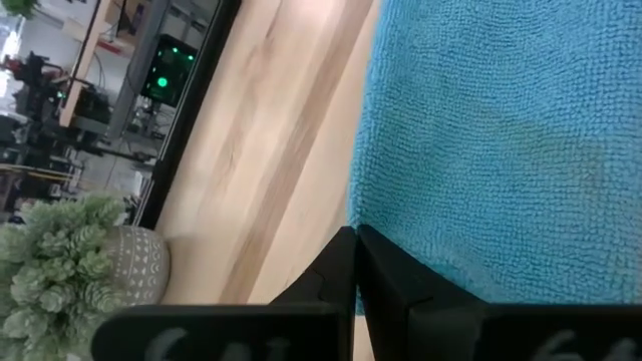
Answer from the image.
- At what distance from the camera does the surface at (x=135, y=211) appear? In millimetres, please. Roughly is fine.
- 401 millimeters
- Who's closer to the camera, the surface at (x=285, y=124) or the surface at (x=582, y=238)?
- the surface at (x=582, y=238)
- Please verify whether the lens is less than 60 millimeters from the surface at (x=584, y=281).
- no
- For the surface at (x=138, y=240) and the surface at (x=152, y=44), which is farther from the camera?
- the surface at (x=152, y=44)
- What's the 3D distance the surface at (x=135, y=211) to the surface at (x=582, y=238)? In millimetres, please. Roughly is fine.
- 435 millimeters
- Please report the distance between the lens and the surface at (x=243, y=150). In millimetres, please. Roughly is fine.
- 287 millimeters
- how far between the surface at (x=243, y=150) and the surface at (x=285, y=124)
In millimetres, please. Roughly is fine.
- 58 millimeters
